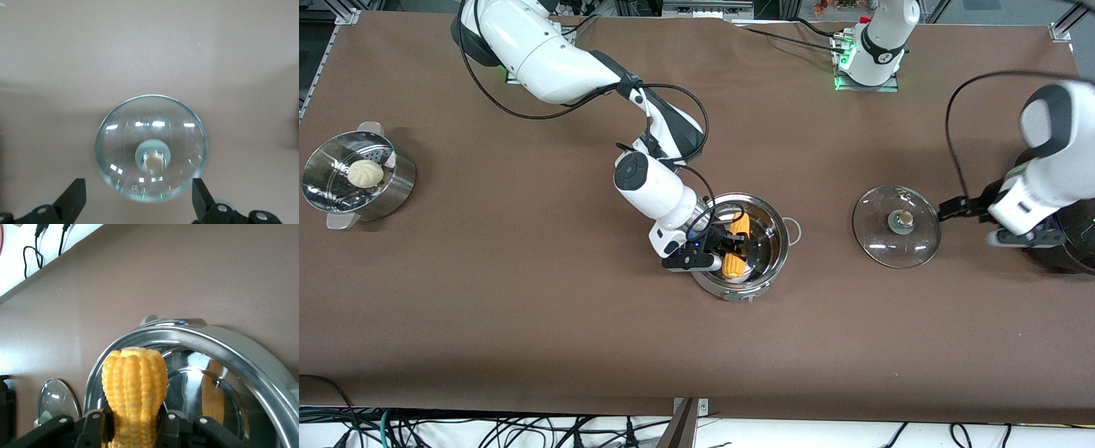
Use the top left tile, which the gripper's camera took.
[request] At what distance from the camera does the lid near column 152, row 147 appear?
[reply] About 356 mm
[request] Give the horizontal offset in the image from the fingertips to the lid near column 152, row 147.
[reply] Right by 12 mm
